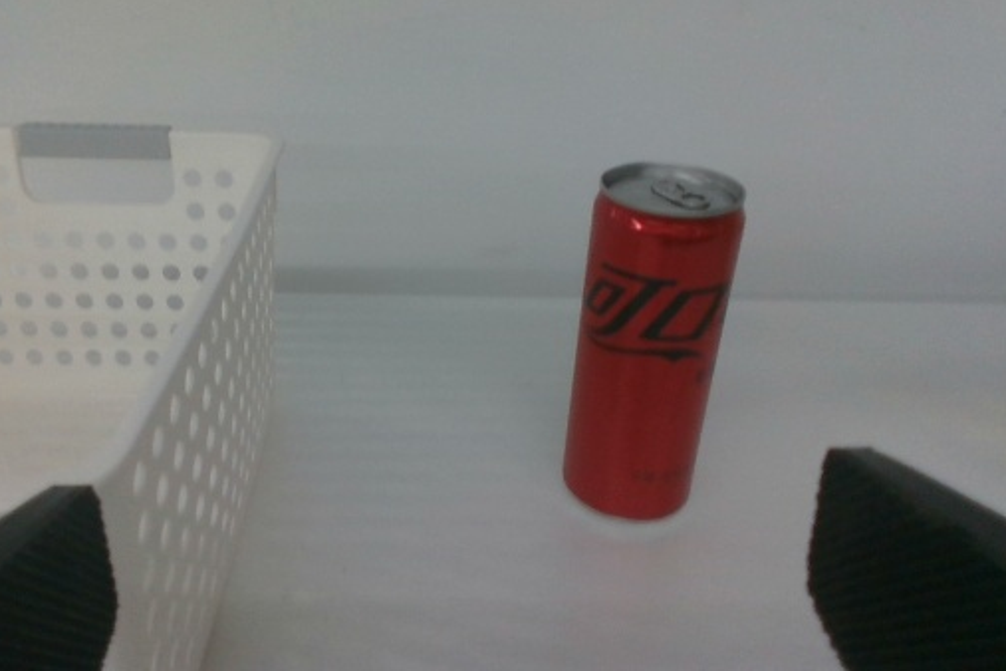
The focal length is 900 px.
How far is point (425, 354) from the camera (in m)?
0.520
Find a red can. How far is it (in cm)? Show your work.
Pixel: (651, 344)
Edges: (618, 517), (677, 165)
Size in the image = sqrt((677 - 618)**2 + (517 - 165)**2) = 357 px
True size ~ 14.9 cm
Distance from the camera = focal length * true size / size in the image = 900 * 14.9 / 357 = 37.6 cm
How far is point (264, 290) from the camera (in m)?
0.385
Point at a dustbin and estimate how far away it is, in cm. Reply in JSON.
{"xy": [46, 354], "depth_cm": 45.5}
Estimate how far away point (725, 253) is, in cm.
32.9
